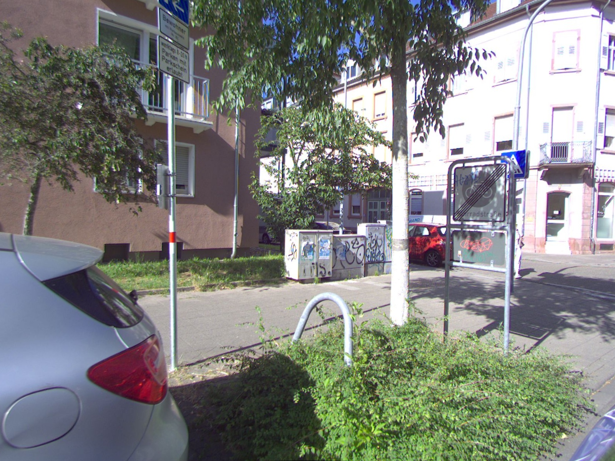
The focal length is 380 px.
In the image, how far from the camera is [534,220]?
1926 cm

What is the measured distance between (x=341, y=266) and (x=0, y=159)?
22.5ft

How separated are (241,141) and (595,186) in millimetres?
17529

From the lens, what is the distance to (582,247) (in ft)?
61.0

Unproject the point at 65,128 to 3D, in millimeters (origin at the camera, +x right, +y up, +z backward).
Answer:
(-3983, 1622, -6289)

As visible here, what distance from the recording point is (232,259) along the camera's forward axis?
1063cm

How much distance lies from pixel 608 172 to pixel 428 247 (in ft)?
40.4

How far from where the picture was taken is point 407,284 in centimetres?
852

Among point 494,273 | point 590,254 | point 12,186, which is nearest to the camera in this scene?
point 12,186

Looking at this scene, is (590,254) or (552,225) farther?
(552,225)

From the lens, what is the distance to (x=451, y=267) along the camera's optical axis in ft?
14.4

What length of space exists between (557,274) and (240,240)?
9553mm

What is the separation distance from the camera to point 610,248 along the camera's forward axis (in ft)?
62.5

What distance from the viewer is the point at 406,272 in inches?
401

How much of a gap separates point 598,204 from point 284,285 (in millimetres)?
18533

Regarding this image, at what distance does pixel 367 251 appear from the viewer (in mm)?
9581

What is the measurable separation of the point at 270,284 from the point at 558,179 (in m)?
17.6

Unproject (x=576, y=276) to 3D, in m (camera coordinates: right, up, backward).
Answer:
(7.73, -1.28, -10.92)

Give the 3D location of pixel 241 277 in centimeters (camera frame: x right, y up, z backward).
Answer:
(-138, -96, -802)

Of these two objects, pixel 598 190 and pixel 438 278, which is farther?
pixel 598 190

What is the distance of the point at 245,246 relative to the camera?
465 inches

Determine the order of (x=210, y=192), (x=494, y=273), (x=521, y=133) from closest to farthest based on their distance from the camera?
(x=210, y=192) → (x=494, y=273) → (x=521, y=133)

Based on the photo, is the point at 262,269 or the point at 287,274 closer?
the point at 287,274
